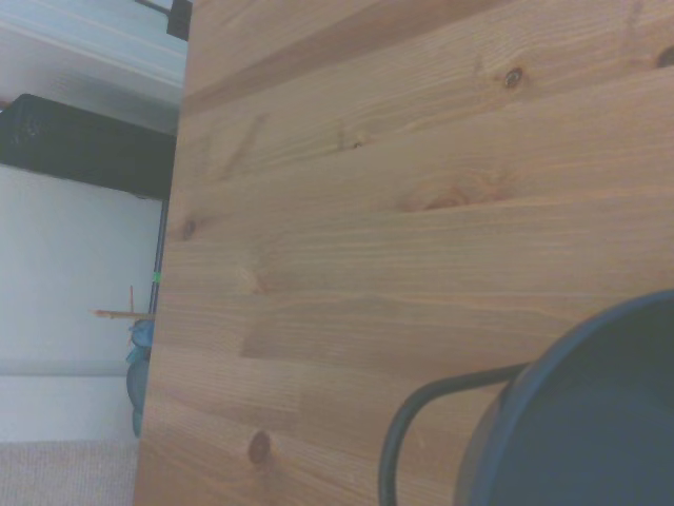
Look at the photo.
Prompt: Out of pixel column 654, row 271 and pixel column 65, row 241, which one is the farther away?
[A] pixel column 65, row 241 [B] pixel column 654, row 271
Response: [A] pixel column 65, row 241

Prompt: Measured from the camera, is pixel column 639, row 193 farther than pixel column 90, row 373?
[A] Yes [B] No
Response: [B] No

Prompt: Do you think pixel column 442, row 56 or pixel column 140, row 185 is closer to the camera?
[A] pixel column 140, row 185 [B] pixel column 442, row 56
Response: [B] pixel column 442, row 56

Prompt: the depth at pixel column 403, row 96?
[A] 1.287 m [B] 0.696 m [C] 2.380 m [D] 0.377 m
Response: [D] 0.377 m

